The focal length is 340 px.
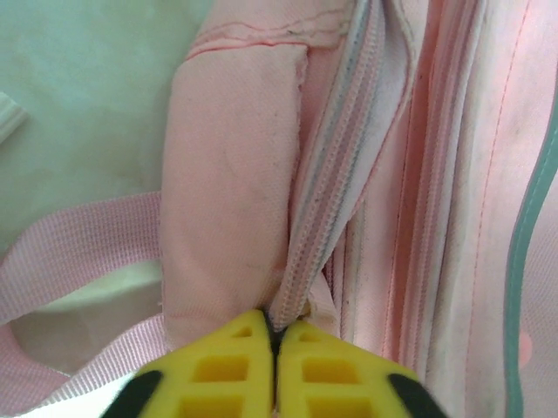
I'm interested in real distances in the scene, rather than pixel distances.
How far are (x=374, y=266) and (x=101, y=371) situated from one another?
0.340 feet

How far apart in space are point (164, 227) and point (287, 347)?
53mm

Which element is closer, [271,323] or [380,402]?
[380,402]

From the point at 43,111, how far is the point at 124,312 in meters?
0.069

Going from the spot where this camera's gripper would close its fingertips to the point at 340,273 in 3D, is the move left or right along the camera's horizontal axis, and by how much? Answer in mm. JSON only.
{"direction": "right", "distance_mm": 24}

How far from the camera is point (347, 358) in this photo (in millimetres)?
69

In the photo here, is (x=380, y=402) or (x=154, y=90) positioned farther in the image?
(x=154, y=90)

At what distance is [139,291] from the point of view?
12.0cm

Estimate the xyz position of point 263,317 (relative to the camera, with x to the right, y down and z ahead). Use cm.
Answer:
(-0.2, 2.8, 9.0)

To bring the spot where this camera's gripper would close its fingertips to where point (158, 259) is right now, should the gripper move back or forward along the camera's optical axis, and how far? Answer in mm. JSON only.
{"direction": "forward", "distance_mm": 27}

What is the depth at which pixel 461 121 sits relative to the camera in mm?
126

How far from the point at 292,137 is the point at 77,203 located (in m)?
0.072

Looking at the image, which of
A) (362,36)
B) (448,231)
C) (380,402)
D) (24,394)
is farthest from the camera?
(448,231)

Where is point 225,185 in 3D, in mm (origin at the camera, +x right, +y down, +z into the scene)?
(-13, -7, 94)

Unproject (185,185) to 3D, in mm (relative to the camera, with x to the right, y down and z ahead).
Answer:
(-25, -7, 98)

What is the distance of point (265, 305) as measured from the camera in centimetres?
9.2

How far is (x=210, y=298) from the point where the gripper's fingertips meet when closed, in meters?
0.022

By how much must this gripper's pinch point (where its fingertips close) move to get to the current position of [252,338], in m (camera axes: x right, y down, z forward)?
(-0.006, -0.006, -0.016)

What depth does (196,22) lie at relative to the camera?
117 mm

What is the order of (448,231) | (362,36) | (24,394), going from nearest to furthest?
1. (362,36)
2. (24,394)
3. (448,231)

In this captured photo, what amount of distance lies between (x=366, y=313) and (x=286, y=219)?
69mm

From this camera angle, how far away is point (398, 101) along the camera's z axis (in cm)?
8.9

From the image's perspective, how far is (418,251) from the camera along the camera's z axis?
0.437ft

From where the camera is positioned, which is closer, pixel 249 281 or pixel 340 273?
pixel 249 281

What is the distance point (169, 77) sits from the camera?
0.115 meters

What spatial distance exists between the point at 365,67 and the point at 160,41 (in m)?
0.072

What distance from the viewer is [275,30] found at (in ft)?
0.300
